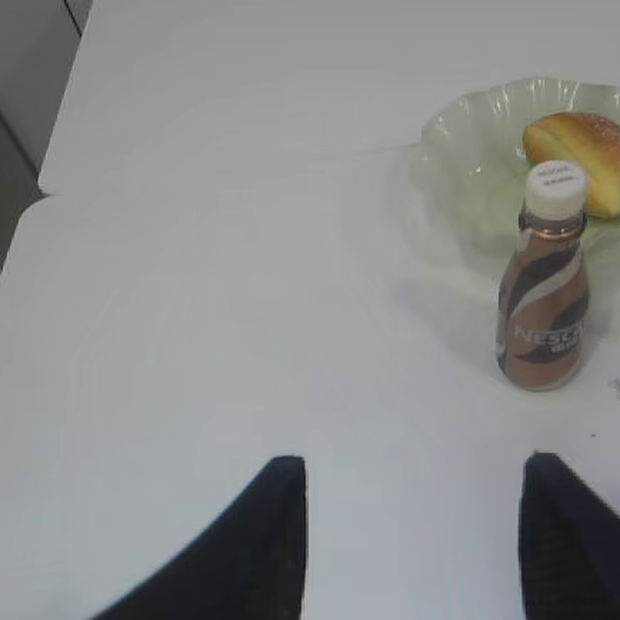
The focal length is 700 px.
Side to side, the width of the coffee bottle @ (543,307) is about 4.8 centimeters.
From the lens, the bread @ (582,150) is about 55.1 centimeters away.
A straight line from the bread @ (582,150) to the green plate @ (470,172) would be 10.1 centimeters long.
For the green plate @ (470,172) versus the coffee bottle @ (543,307), the deeper object is the green plate.
